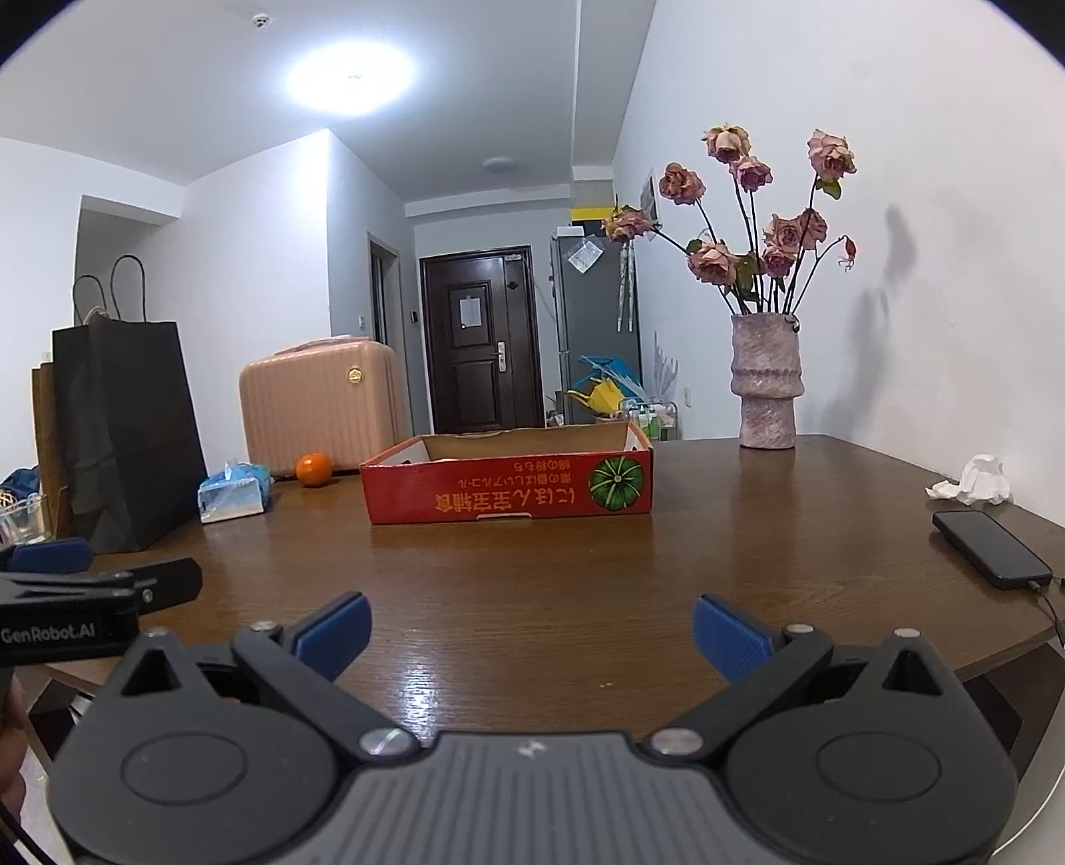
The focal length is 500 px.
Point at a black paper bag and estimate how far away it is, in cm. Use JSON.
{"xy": [127, 425], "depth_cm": 50.7}
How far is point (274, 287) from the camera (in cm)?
279.5
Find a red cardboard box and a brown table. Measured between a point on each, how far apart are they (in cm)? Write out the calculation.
Red cardboard box: pixel (506, 490), depth ≈ 53.1 cm
Brown table: pixel (566, 585), depth ≈ 37.8 cm
Offset across the image ≈ 9.0 cm
Depth offset = 53.1 - 37.8 = 15.3 cm
Straight-line distance = sqrt(offset across the image^2 + depth offset^2) = sqrt(9.0^2 + 15.3^2) = 17.8 cm
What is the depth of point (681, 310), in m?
2.125
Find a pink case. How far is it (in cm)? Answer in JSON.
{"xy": [319, 406], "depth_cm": 83.2}
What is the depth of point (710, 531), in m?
0.460
